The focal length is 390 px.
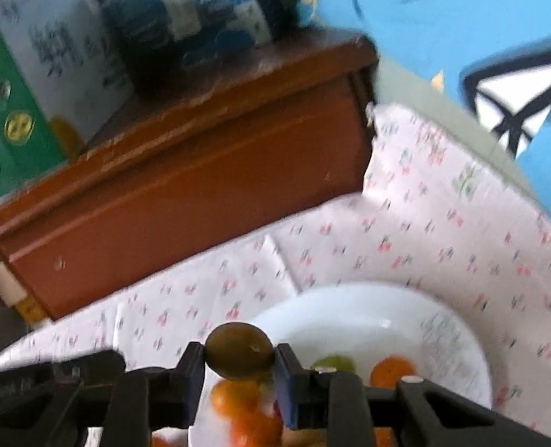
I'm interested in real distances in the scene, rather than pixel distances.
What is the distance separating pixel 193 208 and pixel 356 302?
0.199 m

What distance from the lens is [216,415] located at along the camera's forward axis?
257 mm

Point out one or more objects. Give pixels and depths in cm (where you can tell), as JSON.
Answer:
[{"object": "pale green fruit", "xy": [332, 360]}, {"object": "darker olive-green fruit", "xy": [240, 351], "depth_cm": 12.1}, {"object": "plate", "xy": [398, 314], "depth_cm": 28.0}]

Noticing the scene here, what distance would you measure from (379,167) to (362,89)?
8.3cm

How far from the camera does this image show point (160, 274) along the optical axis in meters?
0.436

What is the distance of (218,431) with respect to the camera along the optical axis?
0.246 meters

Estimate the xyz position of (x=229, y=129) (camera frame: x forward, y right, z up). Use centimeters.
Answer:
(37.7, -4.3, 9.1)

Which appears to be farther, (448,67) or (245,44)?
(245,44)

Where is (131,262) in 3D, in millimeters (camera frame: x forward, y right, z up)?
(426, -161, -43)

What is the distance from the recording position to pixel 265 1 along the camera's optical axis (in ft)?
1.629

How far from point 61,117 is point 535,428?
465 mm

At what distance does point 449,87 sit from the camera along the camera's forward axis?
0.252 m

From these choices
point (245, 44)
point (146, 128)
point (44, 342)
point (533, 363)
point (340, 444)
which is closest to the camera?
point (340, 444)

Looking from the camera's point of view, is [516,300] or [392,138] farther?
[392,138]

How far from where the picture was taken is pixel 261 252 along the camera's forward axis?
0.411 m

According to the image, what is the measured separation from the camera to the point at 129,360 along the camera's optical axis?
345mm

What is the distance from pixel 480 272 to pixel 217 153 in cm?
26.4

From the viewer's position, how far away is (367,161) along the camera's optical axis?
42.9cm
